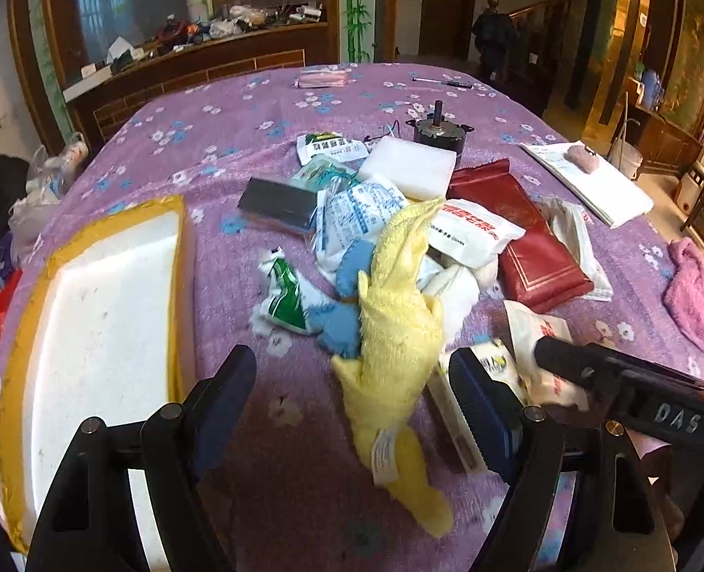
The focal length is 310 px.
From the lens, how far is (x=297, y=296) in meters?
0.19

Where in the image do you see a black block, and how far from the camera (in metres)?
(278, 204), 0.240 metres

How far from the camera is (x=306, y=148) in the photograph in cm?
30.5

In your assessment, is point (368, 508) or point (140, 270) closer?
point (368, 508)

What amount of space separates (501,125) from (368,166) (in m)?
0.34

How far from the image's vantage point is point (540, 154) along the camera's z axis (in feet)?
1.18

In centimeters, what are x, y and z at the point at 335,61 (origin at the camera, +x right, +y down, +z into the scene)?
(-6.8, -91.5, 101.0)

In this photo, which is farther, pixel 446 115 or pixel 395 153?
pixel 446 115

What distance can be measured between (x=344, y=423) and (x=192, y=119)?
545 mm

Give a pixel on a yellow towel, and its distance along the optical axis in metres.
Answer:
(396, 327), 0.137 metres

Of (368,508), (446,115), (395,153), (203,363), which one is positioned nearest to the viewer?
(368,508)

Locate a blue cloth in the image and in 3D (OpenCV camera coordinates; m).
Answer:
[340, 327], at (-0.006, 0.023, 0.171)

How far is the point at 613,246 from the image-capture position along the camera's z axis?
0.25 m

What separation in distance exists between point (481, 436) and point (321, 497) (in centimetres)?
10.3

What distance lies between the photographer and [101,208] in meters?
0.29

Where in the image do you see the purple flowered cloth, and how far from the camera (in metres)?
(236, 115), 0.429 metres

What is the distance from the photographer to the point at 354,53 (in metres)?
1.11

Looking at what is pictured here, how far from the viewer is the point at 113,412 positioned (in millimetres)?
147

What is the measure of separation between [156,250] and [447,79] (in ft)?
2.27

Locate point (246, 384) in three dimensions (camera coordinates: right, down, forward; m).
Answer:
(-0.038, 0.036, 0.102)

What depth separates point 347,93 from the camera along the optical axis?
48.1 centimetres

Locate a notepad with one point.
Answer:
[589,183]

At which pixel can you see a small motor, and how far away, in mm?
(437,129), 276 mm
